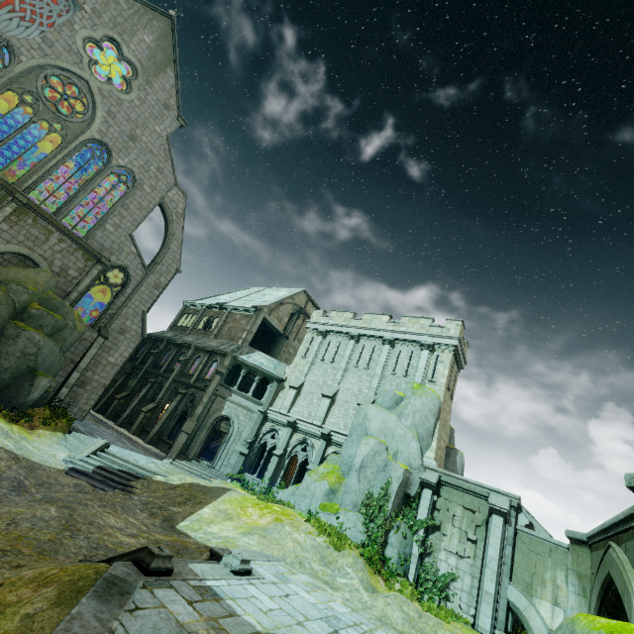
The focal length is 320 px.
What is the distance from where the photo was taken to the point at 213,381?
86.9 ft

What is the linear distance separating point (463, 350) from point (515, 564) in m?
13.2

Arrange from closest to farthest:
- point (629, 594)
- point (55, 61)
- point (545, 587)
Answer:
point (629, 594)
point (545, 587)
point (55, 61)

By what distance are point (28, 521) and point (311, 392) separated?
1905 cm

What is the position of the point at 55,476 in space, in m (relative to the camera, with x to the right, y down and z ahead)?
(-11.10, 6.80, 13.48)

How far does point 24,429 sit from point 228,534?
1215 centimetres

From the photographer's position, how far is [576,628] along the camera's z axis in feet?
13.5

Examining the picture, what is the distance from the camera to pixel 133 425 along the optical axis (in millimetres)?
27078

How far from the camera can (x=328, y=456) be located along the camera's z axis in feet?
73.8

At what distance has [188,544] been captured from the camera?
36.9 feet

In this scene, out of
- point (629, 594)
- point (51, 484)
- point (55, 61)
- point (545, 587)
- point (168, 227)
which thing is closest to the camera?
point (629, 594)

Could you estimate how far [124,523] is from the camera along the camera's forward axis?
11672 mm

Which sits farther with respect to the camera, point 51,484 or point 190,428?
point 190,428

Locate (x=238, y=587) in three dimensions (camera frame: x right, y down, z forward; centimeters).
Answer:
(-201, 690, 808)

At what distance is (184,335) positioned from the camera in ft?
113

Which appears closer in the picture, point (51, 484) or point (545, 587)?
point (51, 484)

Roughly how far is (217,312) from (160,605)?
30.7 metres

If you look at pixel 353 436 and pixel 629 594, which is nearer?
pixel 629 594

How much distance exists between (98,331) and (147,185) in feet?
40.9

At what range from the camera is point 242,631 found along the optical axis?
6.25m

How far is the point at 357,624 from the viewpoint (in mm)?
9258

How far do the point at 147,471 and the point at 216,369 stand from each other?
10.2 metres

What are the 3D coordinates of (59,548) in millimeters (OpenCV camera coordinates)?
(-6532, 5877, 8055)
